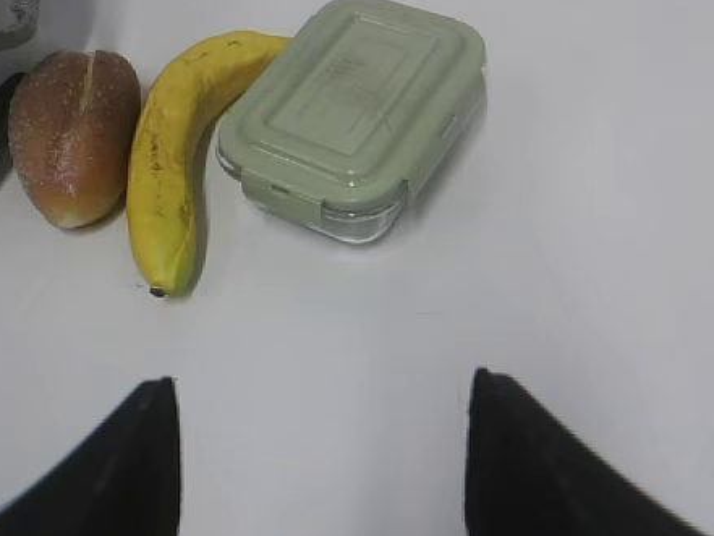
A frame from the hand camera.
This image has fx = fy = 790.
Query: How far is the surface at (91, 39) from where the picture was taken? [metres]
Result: 0.535 meters.
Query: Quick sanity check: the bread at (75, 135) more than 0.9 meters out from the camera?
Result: No.
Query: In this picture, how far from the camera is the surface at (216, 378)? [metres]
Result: 0.380 meters.
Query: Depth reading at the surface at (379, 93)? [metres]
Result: 0.399 meters.
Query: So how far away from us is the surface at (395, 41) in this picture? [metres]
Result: 0.421 meters.
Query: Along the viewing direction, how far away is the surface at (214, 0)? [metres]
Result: 0.551 meters.
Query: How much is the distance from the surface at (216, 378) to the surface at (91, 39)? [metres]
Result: 0.283 meters.
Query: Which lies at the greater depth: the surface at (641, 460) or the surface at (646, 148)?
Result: The surface at (646, 148).
